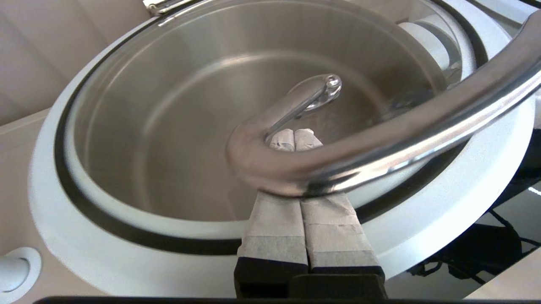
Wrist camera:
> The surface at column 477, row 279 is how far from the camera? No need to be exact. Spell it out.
two hundred sixty-nine millimetres
